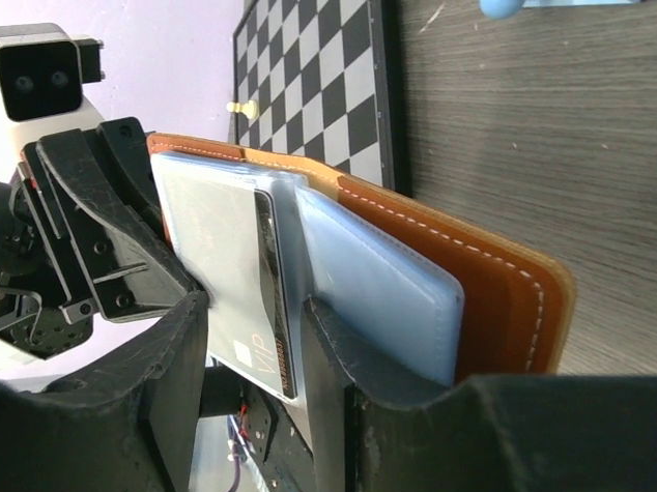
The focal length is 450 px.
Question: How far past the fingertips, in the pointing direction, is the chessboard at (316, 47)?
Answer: Close to 301 millimetres.

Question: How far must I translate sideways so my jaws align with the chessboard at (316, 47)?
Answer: Probably 49 millimetres to the right.

